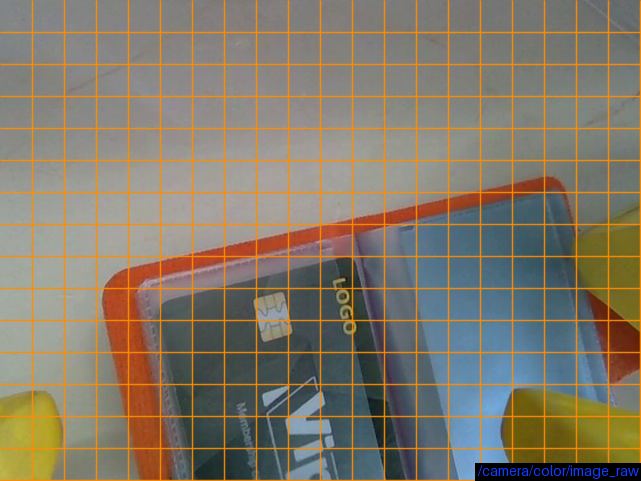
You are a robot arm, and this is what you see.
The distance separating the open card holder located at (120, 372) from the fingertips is 1.6 inches.
